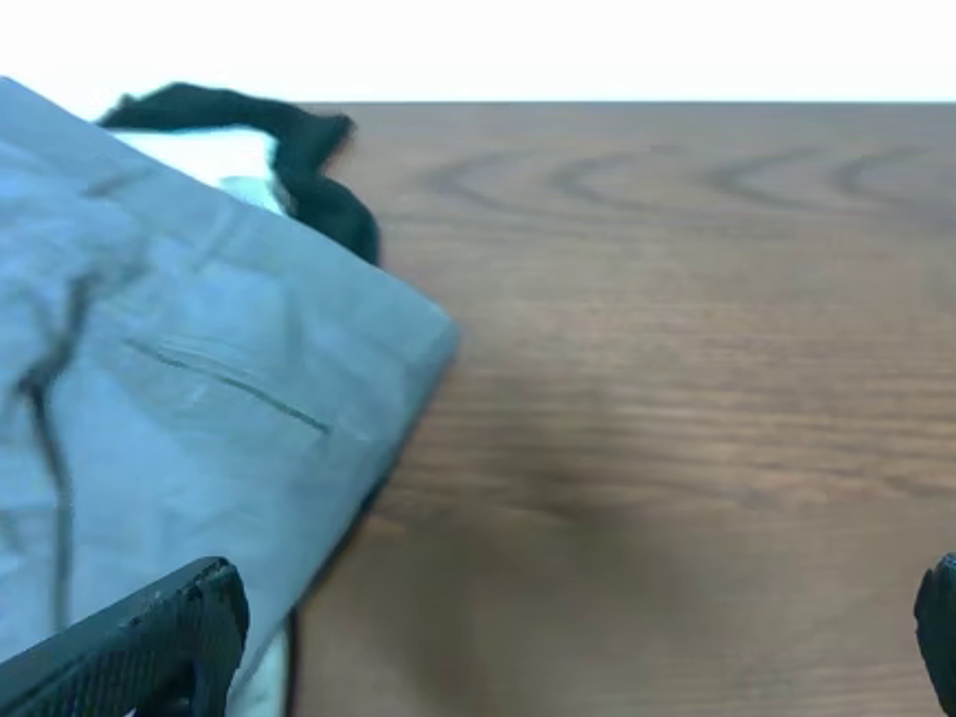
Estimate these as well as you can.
(1) What about the grey cloth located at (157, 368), within 20 in of the jaw tips? True or false?
Solution: true
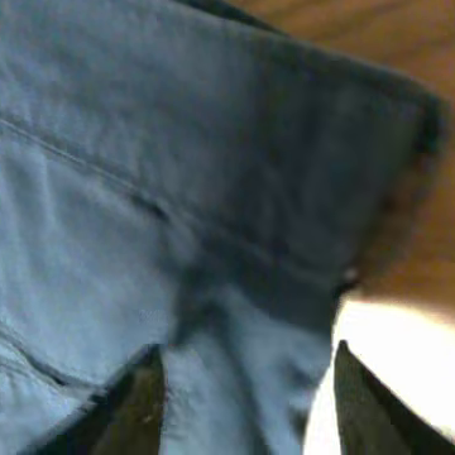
(2) What about the dark garment located at (124, 162), within 4.8 in of the jaw tips? True or false?
Solution: true
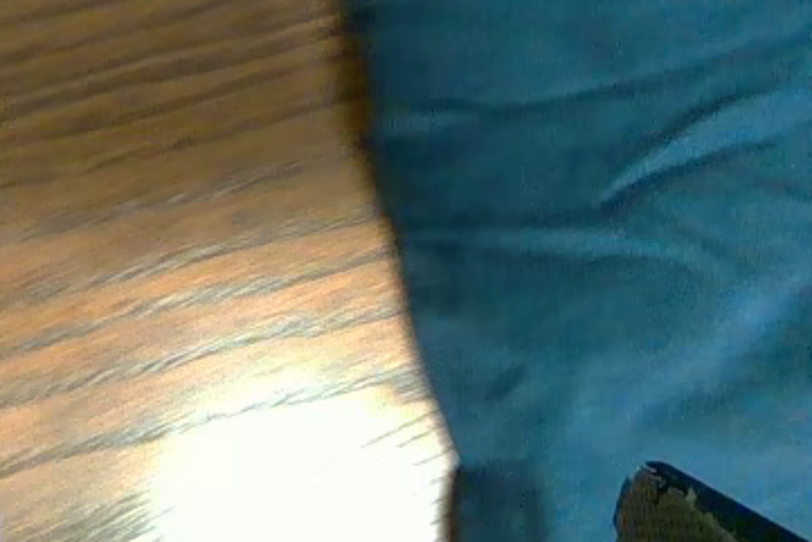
(3) What about the navy cloth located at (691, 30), within 10 in of the jaw tips? True or false?
Solution: true
